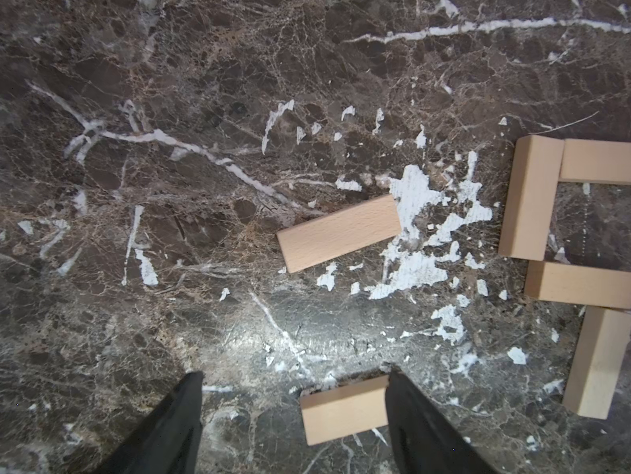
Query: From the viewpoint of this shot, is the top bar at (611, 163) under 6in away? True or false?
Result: False.
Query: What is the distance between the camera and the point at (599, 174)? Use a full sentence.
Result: The range from the camera to the point at (599, 174) is 23.3cm.
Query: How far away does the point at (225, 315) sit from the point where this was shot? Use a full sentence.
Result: The point at (225, 315) has a depth from the camera of 20.0cm.
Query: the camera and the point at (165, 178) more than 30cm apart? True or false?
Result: False.
